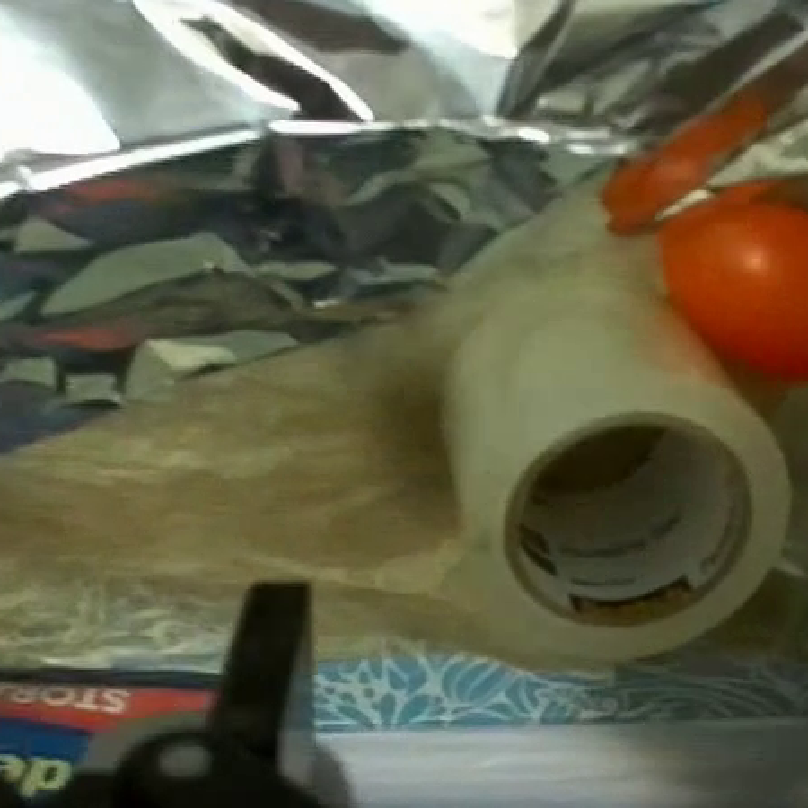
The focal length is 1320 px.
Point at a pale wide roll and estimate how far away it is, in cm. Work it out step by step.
Pixel: (575, 548)
Opposite edges: (597, 276), (638, 657)
Apparent span = √((638 − 597)² + (657 − 276)²) = 383 px
Real span ≈ 7.3 cm
Distance = focal length × real span / apparent span = 1320 × 7.3 / 383 = 25.2 cm
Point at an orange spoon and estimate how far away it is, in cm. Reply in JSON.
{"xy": [790, 293], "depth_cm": 25.3}
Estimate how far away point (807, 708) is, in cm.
30.7
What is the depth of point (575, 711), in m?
0.304
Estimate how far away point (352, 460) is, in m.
0.270
